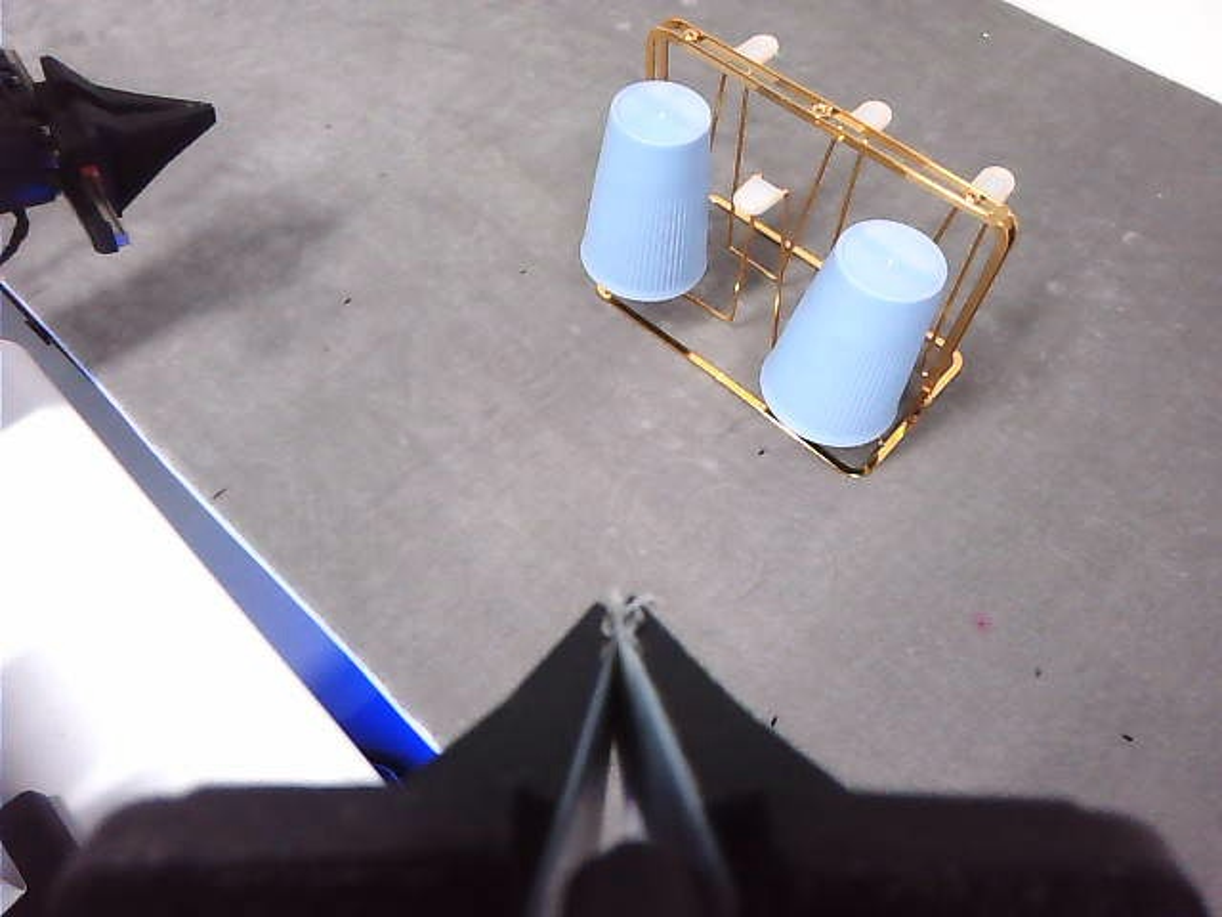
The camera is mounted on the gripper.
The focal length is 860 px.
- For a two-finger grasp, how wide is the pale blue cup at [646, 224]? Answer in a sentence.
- The physical width of the pale blue cup at [646, 224] comes out to 2.6 inches.
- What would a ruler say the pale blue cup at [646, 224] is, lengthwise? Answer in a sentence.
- The longest measurement of the pale blue cup at [646, 224] is around 4.8 inches.
